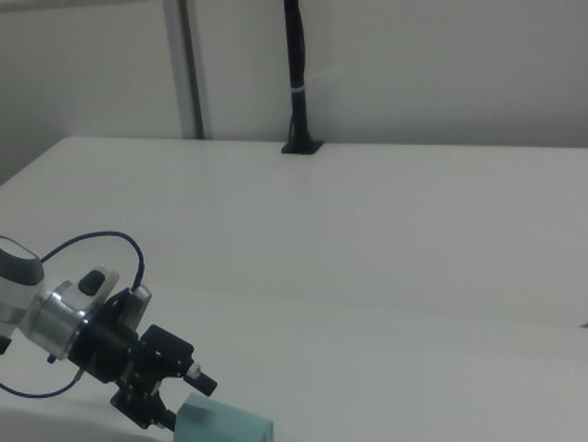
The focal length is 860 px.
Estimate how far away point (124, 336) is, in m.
1.015
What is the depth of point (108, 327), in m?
1.016
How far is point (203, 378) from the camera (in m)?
0.990
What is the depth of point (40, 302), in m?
1.007
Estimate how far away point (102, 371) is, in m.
1.013
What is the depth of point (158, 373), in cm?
99.9
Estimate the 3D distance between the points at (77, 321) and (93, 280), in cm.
5.2
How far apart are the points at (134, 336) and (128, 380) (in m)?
0.055
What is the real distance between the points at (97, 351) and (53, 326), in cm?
5.9
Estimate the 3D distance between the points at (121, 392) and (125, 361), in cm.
6.4
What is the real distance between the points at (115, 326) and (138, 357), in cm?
4.8
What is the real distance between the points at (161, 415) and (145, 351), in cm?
9.9
